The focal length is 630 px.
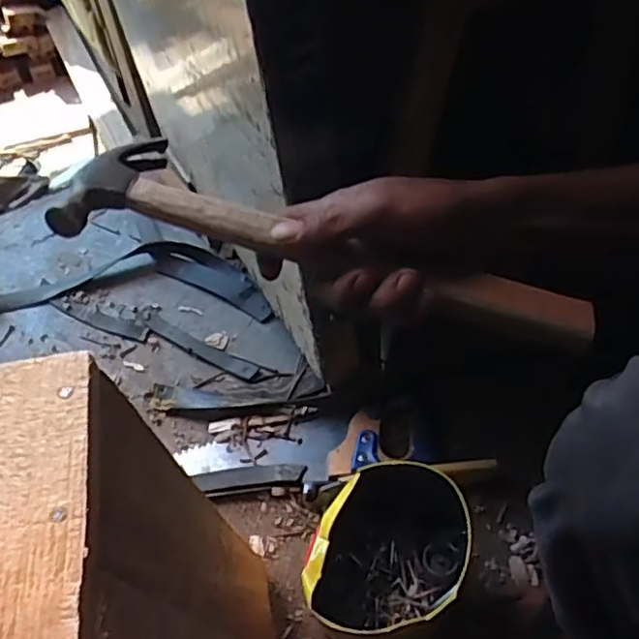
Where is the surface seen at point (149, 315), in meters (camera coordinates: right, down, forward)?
(-0.243, -0.006, 0.907)

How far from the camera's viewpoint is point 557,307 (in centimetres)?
38.0

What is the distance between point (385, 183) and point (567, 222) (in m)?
0.118

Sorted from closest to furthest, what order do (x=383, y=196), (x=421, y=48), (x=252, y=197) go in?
1. (x=383, y=196)
2. (x=421, y=48)
3. (x=252, y=197)

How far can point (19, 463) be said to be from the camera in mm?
270

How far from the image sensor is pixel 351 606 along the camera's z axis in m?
0.602

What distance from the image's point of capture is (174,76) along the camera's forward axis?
157.9 cm

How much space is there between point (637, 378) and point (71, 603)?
0.271 m

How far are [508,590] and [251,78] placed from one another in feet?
1.784

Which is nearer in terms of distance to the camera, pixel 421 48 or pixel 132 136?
pixel 421 48

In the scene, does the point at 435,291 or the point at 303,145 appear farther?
the point at 303,145

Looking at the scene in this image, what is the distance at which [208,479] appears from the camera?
0.728 m

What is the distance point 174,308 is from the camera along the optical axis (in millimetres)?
915

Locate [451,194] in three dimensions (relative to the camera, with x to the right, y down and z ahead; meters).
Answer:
(0.077, -0.073, 0.372)

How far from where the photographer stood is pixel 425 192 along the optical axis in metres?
0.366

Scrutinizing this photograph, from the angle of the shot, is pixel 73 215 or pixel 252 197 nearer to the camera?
pixel 73 215

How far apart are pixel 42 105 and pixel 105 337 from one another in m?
0.811

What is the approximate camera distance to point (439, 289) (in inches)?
14.71

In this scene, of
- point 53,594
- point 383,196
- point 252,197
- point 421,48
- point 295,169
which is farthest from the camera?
point 252,197

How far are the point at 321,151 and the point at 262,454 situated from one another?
0.385 meters

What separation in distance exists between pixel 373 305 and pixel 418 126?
60.1cm

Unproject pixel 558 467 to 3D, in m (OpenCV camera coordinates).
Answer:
(0.124, 0.077, 0.330)

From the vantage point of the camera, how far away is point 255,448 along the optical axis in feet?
2.510
